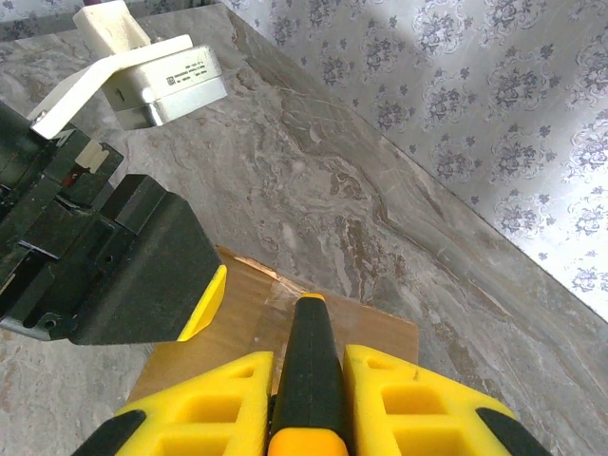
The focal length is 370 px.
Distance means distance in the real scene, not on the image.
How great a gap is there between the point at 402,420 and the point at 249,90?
55.2 centimetres

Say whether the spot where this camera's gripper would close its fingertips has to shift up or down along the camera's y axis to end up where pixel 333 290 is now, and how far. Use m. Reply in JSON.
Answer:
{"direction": "down", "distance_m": 0.031}

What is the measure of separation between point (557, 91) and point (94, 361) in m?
0.527

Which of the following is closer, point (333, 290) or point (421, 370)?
point (421, 370)

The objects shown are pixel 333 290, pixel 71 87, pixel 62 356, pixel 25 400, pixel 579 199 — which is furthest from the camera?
pixel 579 199

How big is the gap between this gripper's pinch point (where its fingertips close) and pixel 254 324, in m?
0.090

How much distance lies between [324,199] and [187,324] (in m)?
0.339

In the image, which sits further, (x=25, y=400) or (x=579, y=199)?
(x=579, y=199)

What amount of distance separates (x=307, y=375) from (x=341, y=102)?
57.0 cm

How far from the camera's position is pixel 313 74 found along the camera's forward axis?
611mm

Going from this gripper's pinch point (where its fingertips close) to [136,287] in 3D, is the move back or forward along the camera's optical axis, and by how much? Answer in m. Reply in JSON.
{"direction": "forward", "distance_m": 0.037}

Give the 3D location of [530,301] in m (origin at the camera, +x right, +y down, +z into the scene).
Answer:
(0.287, 0.093, 0.468)

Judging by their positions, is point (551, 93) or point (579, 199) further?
point (579, 199)

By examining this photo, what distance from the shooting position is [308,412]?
6.8cm

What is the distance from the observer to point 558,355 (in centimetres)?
43.3

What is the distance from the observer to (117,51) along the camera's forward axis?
0.529 feet

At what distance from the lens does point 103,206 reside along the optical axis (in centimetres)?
13.4

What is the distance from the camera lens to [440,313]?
0.422 meters

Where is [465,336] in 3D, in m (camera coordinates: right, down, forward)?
(0.180, 0.121, 0.413)

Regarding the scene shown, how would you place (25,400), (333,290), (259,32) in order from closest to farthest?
(25,400)
(333,290)
(259,32)

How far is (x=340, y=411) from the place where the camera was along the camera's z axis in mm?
70

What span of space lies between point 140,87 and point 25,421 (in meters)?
0.272

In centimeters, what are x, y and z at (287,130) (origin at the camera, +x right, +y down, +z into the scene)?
(-2.5, -13.8, 52.3)

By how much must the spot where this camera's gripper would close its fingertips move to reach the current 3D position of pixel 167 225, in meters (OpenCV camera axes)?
(-0.052, -0.036, 0.043)

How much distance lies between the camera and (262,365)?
3.22 inches

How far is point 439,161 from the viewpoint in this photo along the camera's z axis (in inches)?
21.08

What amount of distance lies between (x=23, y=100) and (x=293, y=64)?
38.4 cm
